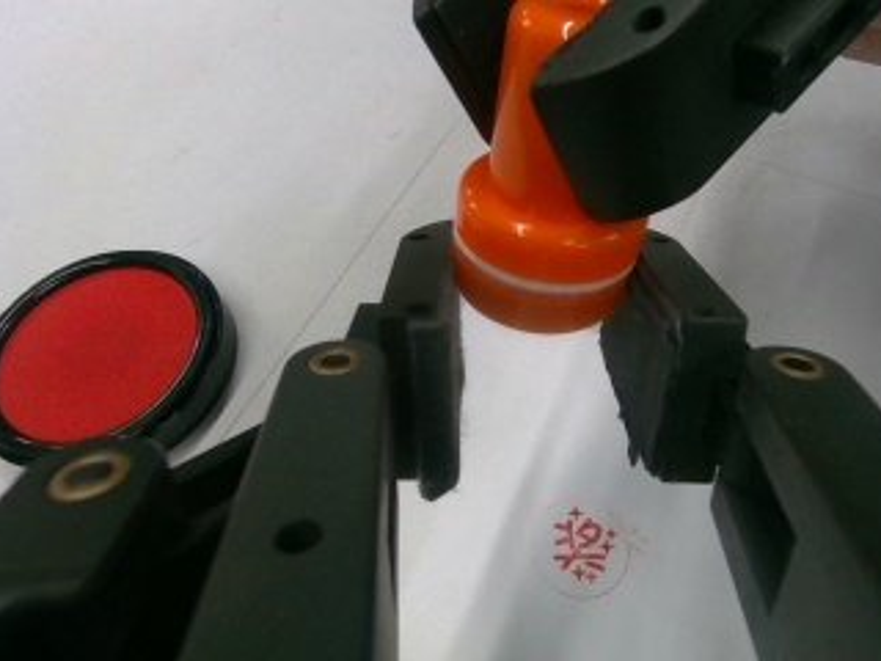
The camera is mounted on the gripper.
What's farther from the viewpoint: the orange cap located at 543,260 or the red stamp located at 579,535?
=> red stamp
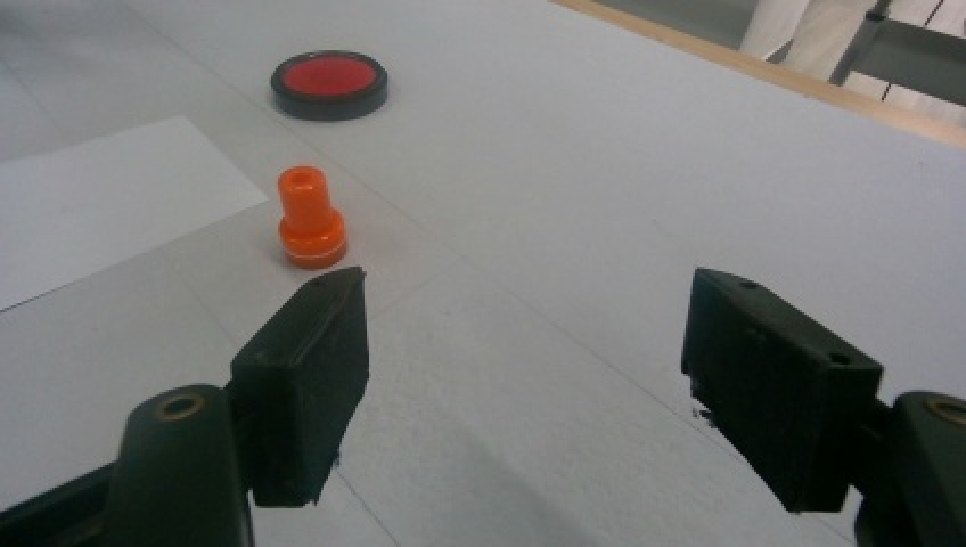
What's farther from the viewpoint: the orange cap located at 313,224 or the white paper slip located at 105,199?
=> white paper slip
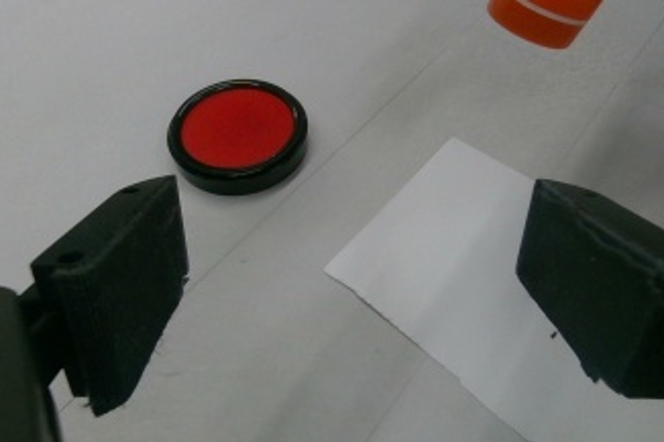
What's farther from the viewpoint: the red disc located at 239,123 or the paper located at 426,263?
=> red disc
